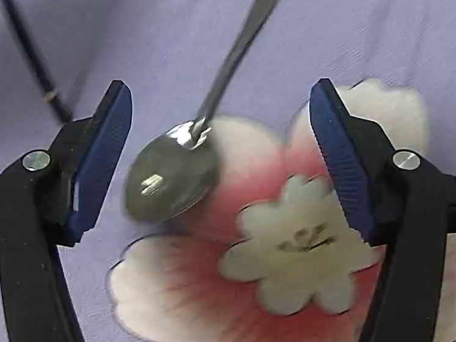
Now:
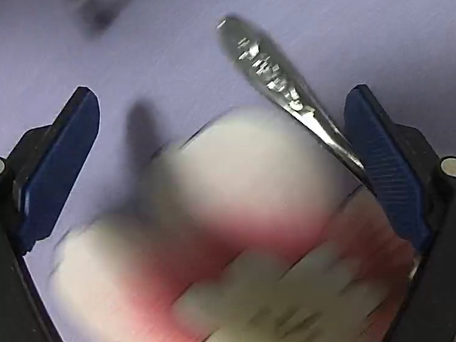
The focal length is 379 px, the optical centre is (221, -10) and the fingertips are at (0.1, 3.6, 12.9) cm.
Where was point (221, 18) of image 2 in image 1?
[149, 78]
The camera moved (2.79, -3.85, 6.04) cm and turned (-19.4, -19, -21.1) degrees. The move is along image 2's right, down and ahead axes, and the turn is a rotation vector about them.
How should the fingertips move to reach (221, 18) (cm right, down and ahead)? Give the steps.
Same point in image 1: (149, 78)
Lens distortion: small
With the camera's turn undone = (149, 78) rotated by (19.4, 19, 21.1) degrees = (272, -59)
Shift in y = -59 - 18 = -77 px
Pixels from centre = -59 - (-10) = -49 px
Depth = (focal length * move down - pixels from centre * move ahead) / shift = (379 * (-3.85) - (-49) * 6.04) / (-77) = (-1459.15 - (-295.96)) / (-77) = -1163.19 / (-77) = 15.1 cm
Right of the camera = (x - centre x) * depth / focal length = (221 - 221) * 15.1 / 379 = 0.0 cm
Down from the camera = (y - centre y) * depth / focal length = (18 - (-10)) * 15.1 / 379 = 1.1 cm
From the fingertips = (right, down, depth) - fingertips = (0.0, 1.1, 15.1) - (0.1, 3.6, 12.9) = (-0.1, -2.5, 2.2) cm
Would closing now pinch that exact spot? no
